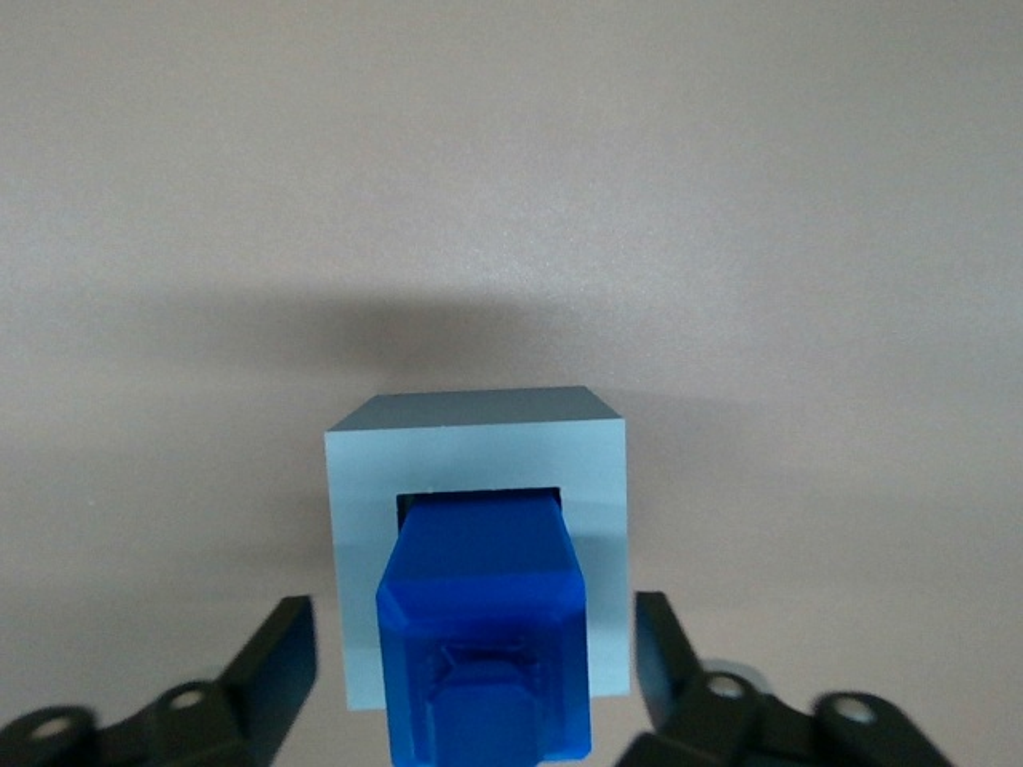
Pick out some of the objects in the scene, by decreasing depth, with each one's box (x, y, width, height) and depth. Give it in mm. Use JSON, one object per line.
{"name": "light blue square block", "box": [324, 387, 306, 322], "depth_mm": 185}
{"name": "blue plastic block", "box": [377, 491, 213, 276], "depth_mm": 133}

